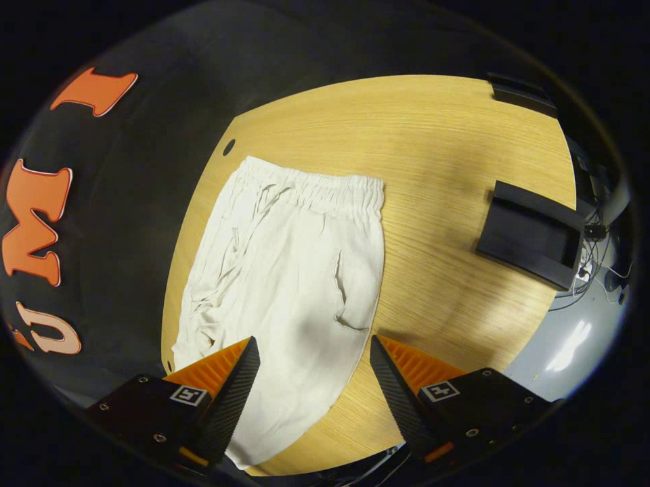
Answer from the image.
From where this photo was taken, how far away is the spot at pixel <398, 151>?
The camera is separated from the spot at pixel <398, 151> by 7.1 in.

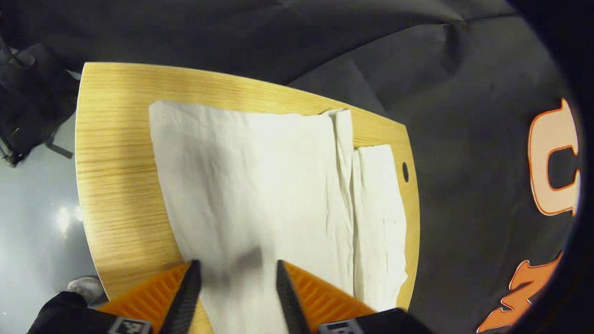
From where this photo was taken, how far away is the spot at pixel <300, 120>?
The camera is separated from the spot at pixel <300, 120> by 10.0 in.

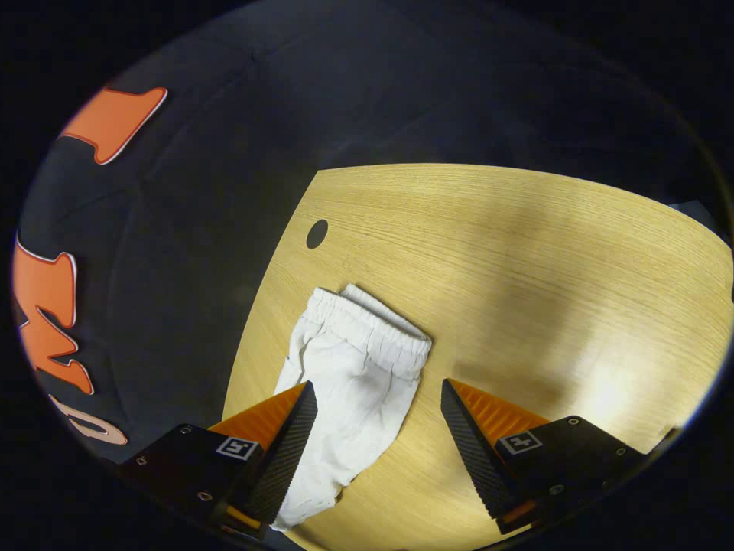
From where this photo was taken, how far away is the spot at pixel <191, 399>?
The camera is separated from the spot at pixel <191, 399> by 18.0 in.

